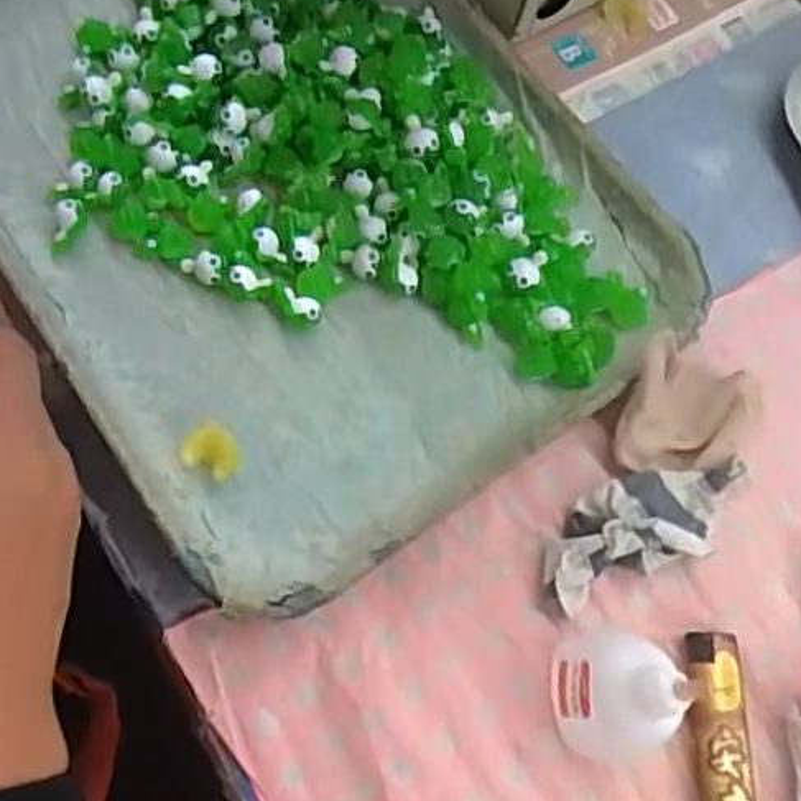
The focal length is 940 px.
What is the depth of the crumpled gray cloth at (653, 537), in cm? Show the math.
Endpoints: (541, 570), (743, 474)
Actual size: about 9.1 cm
Size in pixels = sqrt((743 - 541)^2 + (570 - 474)^2) = 224 px
Depth = focal length * actual size / size in pixels = 940 * 9.1 / 224 = 38.2 cm
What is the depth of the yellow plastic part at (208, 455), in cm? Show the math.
Endpoints: (177, 451), (239, 451)
Actual size: about 2.6 cm
Size in pixels = 239 - 177 = 62 px
Depth = focal length * actual size / size in pixels = 940 * 2.6 / 62 = 39.4 cm
